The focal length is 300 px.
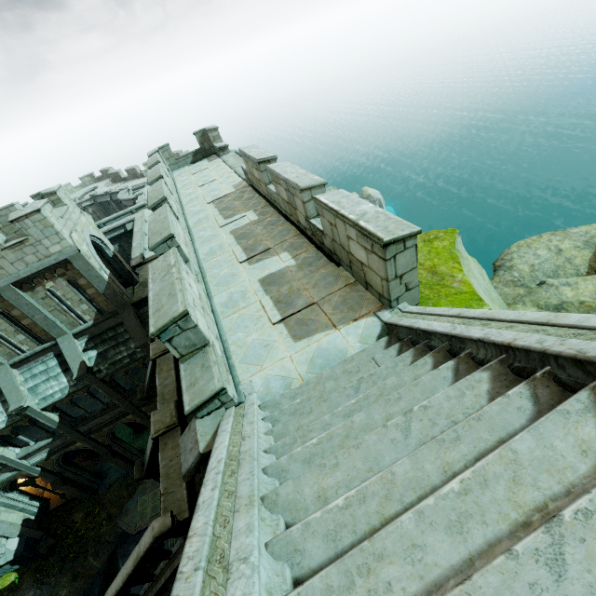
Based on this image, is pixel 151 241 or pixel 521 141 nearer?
pixel 151 241

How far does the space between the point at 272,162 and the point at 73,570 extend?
25086 millimetres

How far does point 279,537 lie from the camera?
5.97 feet

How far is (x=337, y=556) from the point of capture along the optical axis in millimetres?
1679

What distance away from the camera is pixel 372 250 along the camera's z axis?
4457 mm

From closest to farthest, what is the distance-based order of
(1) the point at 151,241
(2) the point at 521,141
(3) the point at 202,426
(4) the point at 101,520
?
1. (3) the point at 202,426
2. (1) the point at 151,241
3. (4) the point at 101,520
4. (2) the point at 521,141

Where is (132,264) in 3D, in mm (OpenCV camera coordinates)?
(-11076, -2278, 19969)

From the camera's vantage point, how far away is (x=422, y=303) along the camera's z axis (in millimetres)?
5367

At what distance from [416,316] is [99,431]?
68.2 ft

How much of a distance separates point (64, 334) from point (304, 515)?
17651mm

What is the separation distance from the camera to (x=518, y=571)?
1162mm

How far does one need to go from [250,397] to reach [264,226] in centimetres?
551

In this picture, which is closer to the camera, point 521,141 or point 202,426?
point 202,426

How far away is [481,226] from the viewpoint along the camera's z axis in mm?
48188

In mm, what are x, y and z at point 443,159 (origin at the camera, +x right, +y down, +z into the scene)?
(35488, -33674, 72562)

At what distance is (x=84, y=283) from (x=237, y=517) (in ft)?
52.6

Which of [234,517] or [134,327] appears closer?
[234,517]

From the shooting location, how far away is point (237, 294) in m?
6.50

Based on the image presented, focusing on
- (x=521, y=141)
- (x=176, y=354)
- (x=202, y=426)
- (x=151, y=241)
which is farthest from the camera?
(x=521, y=141)

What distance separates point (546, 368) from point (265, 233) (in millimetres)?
7039

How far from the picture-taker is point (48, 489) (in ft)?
63.4

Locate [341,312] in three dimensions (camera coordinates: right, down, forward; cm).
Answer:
(76, 25, 525)

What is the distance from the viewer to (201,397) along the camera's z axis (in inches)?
161
